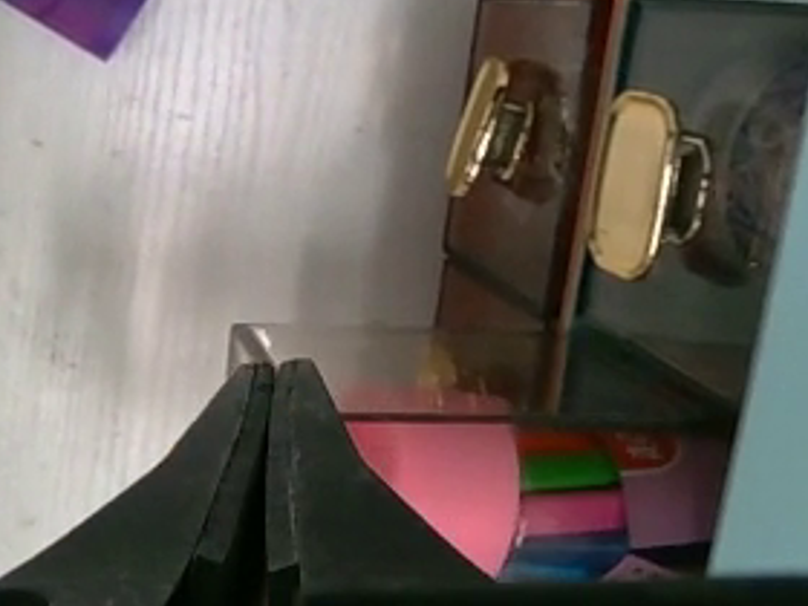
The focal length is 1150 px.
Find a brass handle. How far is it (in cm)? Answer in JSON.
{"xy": [653, 163], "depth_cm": 23.3}
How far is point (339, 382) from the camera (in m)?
0.237
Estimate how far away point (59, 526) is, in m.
0.341
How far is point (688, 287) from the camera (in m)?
0.237
